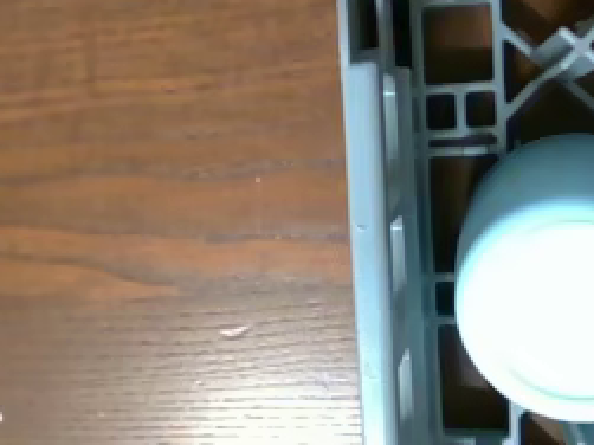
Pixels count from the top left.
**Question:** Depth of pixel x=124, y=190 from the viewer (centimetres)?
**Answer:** 31.8 cm

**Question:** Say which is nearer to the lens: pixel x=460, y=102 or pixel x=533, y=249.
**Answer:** pixel x=533, y=249

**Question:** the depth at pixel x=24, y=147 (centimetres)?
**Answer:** 32.6 cm

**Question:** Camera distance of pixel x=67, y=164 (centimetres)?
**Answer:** 32.2 cm

